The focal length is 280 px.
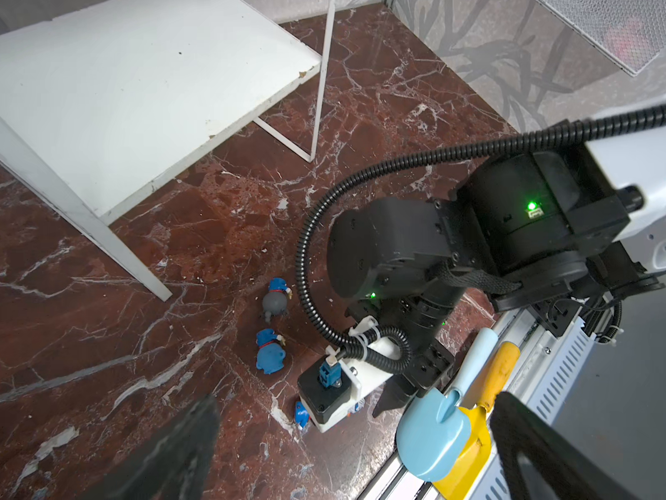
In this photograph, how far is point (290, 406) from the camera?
13.08 inches

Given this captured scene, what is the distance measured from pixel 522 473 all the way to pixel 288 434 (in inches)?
11.74

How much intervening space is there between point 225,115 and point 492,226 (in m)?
0.25

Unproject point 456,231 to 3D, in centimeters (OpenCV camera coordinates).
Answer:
(8.5, -1.2, 18.5)

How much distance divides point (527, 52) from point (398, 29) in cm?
31.3

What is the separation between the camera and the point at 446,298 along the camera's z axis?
218 mm

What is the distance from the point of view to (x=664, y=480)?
35.4 cm

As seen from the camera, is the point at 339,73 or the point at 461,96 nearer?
the point at 339,73

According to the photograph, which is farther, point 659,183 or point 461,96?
point 461,96

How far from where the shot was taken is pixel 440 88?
2.093 feet

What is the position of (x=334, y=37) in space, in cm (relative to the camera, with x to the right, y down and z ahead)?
(0.5, -45.5, 64.3)

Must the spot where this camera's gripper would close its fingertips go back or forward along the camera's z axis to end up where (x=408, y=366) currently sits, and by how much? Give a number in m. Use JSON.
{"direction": "forward", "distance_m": 0.145}

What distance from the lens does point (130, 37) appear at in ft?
0.98

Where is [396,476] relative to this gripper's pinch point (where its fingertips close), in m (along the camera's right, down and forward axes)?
(0.067, 0.192, 0.223)

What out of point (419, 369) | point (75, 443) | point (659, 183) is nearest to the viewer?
point (659, 183)

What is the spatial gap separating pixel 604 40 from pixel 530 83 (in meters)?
0.20

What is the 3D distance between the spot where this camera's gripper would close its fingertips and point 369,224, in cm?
10.0

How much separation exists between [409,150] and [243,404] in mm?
477

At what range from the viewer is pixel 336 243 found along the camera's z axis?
0.20 meters

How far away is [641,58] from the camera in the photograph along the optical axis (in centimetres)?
40.9

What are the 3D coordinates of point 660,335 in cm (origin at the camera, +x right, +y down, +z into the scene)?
(58.2, 14.2, 45.1)

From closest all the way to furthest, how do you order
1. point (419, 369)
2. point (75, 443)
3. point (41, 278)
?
point (419, 369)
point (75, 443)
point (41, 278)

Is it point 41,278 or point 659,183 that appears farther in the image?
point 41,278

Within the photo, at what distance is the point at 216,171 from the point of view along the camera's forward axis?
44.6cm

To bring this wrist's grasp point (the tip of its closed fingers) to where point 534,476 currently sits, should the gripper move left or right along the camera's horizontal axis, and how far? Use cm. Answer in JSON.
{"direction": "right", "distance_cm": 4.8}

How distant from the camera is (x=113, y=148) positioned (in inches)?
9.61

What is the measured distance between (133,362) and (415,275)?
0.33 meters
